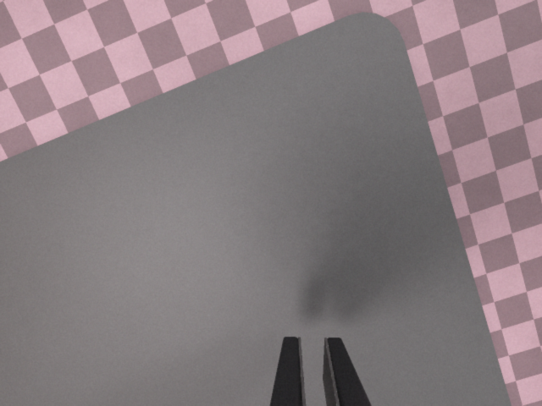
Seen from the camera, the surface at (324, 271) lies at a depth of 13.8 cm.
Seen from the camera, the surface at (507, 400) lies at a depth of 14.9 cm.
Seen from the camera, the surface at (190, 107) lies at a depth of 12.6 cm.
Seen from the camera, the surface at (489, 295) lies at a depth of 14.0 cm.
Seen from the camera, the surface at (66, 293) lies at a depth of 14.3 cm.
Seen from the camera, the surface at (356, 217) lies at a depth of 13.3 cm.
